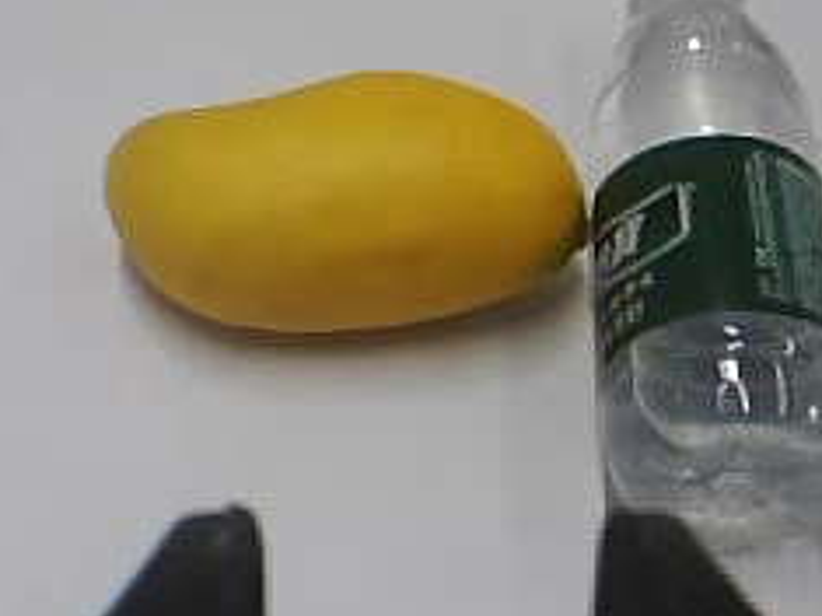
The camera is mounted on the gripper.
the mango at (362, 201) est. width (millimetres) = 63
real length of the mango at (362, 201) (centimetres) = 11.2
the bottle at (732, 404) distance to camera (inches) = 14.7
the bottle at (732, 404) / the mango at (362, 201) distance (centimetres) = 9.8
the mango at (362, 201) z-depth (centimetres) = 40.6
